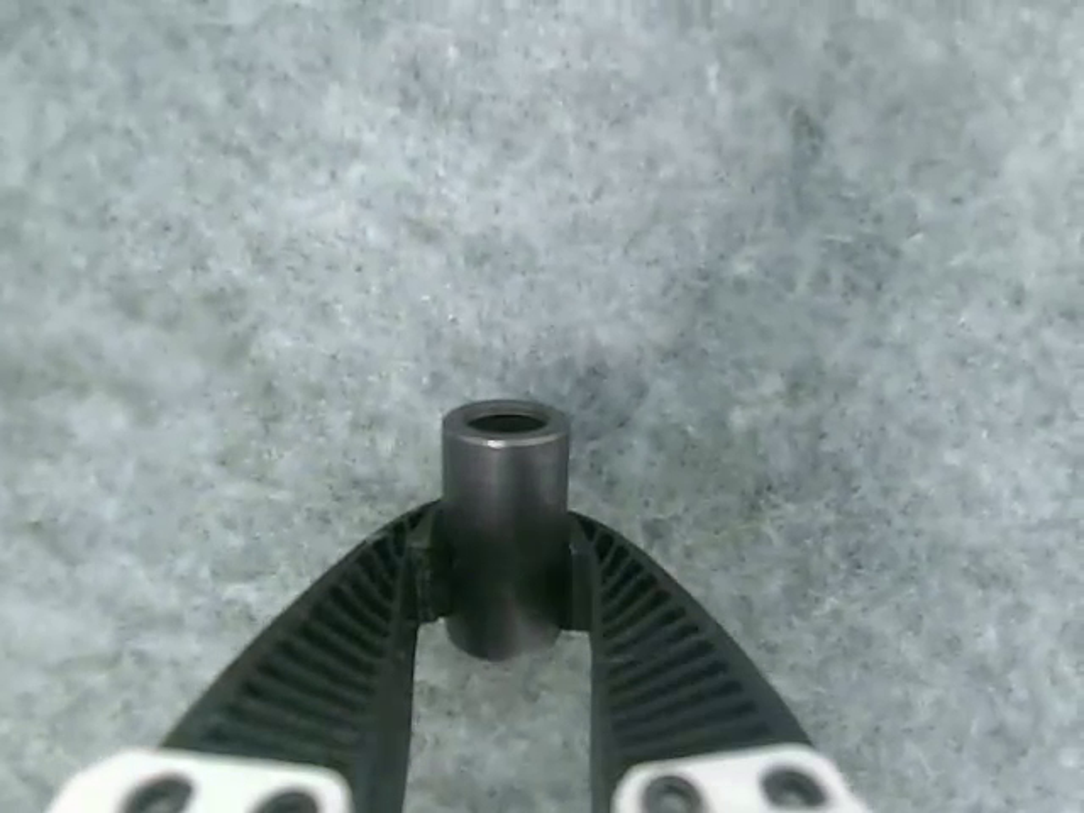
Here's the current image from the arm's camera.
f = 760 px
The estimate for the length of the held sleeve is 4.0 cm.
Edge to edge, the held sleeve spans 2.0 cm.
